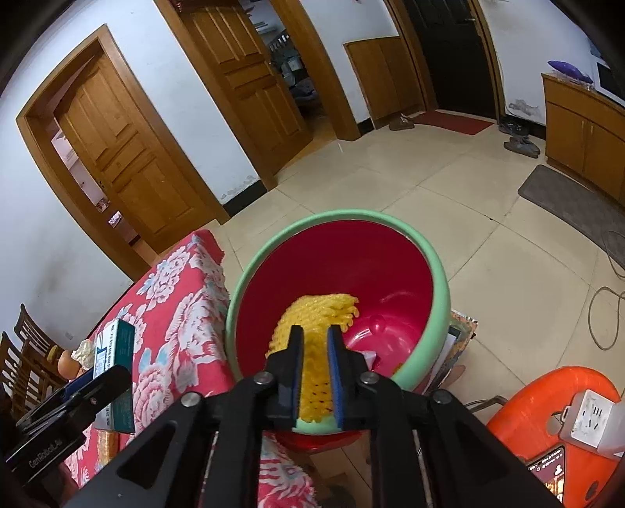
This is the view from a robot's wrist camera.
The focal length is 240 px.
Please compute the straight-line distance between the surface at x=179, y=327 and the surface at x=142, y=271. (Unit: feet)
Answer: 6.3
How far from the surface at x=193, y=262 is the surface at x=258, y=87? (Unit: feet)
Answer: 6.8
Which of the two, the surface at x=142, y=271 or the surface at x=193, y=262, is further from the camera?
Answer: surface at x=142, y=271
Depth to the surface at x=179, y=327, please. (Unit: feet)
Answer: 0.8
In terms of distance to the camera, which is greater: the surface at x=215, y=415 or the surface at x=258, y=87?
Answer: surface at x=258, y=87
